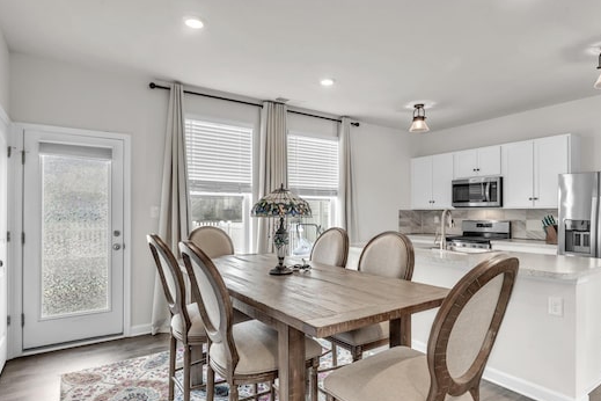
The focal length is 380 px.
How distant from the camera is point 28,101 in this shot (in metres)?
3.49

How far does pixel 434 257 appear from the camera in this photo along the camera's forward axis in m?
2.80

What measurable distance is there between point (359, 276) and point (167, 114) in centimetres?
284

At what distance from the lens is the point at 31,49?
3.36 meters

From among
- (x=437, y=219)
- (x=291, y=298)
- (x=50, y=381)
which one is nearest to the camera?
(x=291, y=298)

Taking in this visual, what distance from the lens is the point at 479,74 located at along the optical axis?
3.68 meters

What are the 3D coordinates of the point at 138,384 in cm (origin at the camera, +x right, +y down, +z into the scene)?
(-114, 130, 274)

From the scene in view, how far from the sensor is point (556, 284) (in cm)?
230

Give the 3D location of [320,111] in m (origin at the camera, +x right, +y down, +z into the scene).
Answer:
(0.27, -1.17, 5.14)

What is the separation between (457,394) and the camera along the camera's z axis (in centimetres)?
121

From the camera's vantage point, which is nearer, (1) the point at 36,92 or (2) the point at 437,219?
(1) the point at 36,92

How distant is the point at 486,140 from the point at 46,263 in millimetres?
5457

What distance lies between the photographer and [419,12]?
2.59 metres

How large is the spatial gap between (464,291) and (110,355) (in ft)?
10.6

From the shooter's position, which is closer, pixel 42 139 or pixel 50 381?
pixel 50 381

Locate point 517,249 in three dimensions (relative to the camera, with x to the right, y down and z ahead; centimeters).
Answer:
(261, 60, 446)

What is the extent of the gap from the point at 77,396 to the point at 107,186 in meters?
1.93

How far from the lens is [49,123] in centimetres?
355

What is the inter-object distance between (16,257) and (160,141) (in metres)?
1.61

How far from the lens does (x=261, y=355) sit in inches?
67.6

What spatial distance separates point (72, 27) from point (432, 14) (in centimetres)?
256

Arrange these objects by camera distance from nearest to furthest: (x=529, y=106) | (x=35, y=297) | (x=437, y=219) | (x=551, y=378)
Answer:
(x=551, y=378)
(x=35, y=297)
(x=529, y=106)
(x=437, y=219)

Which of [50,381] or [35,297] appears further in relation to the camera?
[35,297]
